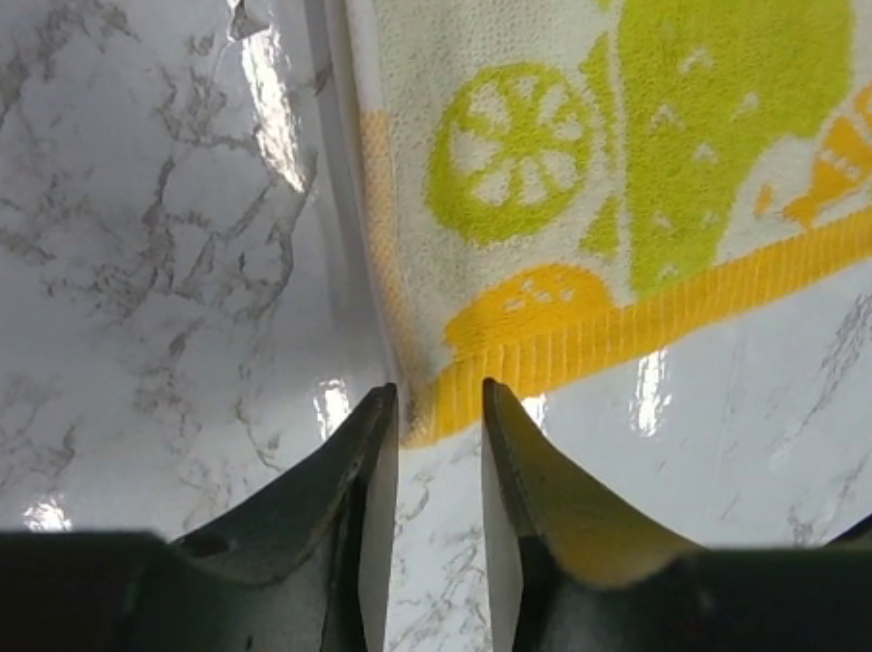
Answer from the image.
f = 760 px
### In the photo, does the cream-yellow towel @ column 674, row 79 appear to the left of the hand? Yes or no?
no

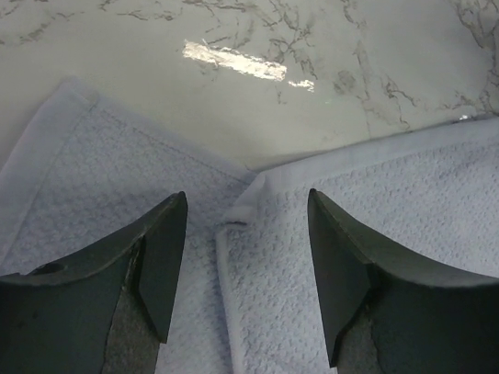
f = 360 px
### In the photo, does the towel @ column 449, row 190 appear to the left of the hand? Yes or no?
no

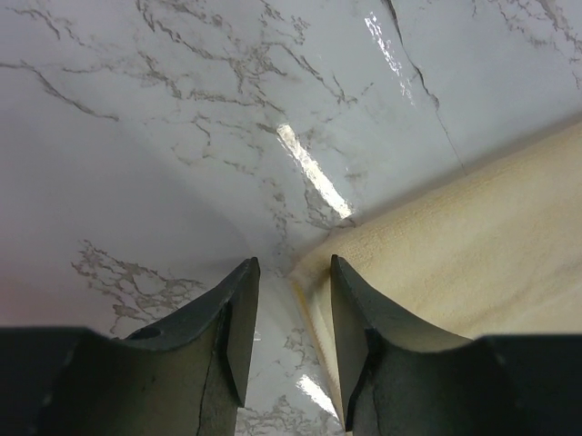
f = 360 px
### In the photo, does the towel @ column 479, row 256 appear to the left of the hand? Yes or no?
no

